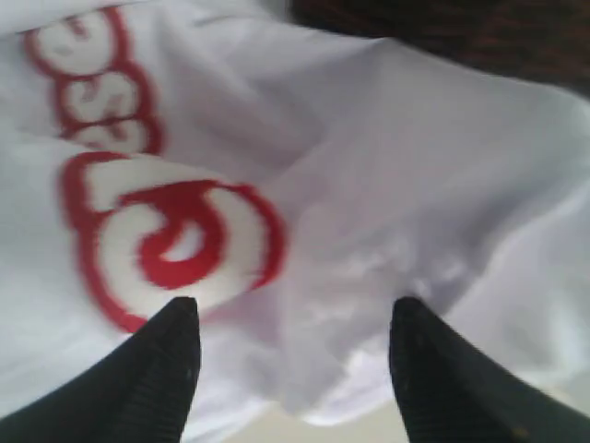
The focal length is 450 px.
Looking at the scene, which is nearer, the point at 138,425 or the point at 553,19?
the point at 138,425

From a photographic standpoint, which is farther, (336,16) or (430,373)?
(336,16)

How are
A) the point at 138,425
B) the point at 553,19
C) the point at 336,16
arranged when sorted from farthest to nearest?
1. the point at 336,16
2. the point at 553,19
3. the point at 138,425

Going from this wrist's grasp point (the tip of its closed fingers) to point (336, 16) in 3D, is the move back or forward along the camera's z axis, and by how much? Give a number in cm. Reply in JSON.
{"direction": "forward", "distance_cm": 20.6}

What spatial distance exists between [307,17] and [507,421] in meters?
0.323

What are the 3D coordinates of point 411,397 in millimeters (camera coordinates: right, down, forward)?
(26, 43, 102)

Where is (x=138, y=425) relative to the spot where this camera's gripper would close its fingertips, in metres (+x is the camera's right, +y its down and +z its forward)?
(-0.025, 0.005, -0.043)

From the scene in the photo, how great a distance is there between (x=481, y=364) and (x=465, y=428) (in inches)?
0.57

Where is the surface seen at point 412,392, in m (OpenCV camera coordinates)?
(0.026, 0.042, 0.101)

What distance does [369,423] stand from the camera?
0.768 feet

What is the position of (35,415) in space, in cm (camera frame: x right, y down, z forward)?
(-3.8, 3.1, 6.7)

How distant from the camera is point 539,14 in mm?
245

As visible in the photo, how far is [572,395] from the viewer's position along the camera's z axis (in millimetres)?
249

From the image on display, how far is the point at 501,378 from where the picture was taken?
0.080 meters

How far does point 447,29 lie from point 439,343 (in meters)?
0.243

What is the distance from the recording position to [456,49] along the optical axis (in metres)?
0.288

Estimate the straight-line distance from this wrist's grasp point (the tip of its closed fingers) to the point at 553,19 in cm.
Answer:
22.6

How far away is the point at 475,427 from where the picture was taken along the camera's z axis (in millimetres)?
71

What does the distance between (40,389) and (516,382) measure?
171mm

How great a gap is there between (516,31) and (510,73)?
0.029 m

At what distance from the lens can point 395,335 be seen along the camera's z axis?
0.113 meters

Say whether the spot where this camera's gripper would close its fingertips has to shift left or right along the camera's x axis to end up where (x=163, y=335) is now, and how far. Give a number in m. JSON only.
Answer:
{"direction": "left", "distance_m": 0.026}

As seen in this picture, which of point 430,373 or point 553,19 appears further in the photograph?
point 553,19

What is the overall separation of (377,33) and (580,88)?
129 millimetres

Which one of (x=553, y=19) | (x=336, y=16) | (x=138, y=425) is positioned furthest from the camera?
(x=336, y=16)

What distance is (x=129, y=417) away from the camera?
0.072 metres

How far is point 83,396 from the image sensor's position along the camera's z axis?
0.238ft
